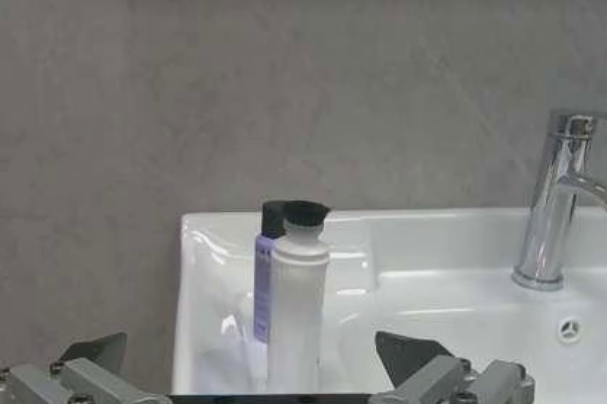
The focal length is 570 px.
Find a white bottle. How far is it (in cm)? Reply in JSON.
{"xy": [299, 253], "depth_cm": 35.9}
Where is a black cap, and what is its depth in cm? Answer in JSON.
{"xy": [305, 214], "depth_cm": 36.0}
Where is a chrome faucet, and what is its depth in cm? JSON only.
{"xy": [561, 178], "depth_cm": 55.5}
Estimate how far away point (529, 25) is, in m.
0.597
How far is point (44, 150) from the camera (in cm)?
60.3
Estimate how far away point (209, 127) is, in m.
0.607
